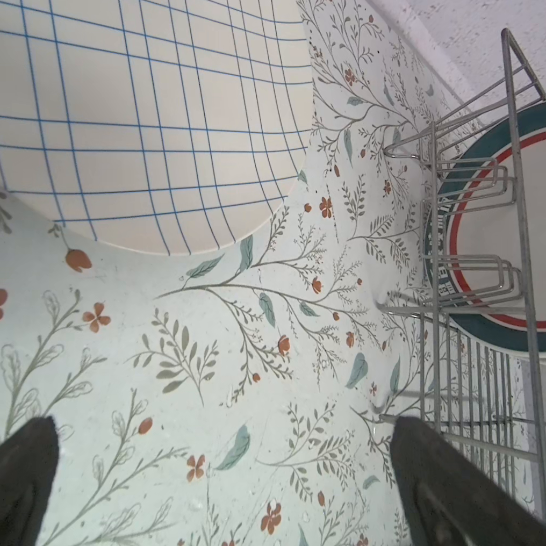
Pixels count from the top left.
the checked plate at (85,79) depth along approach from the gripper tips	120mm
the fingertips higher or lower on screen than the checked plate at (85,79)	lower
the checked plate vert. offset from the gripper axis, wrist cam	71mm up
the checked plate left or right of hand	left
